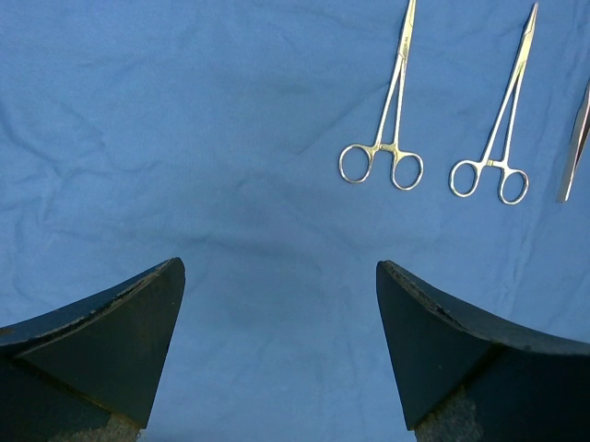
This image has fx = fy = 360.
| the tweezers left/right of gripper | right |
| the instrument at (x=392, y=147) sideways distance from gripper (millimeters) | 82 right |
| the tweezers ahead of fingertips along the gripper's axis (millimeters) | 191 |
| TCP advance needed to reach the blue cloth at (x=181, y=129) (millimeters) | 136 |
| lateral gap from the gripper to the blue cloth (millimeters) | 78 left |
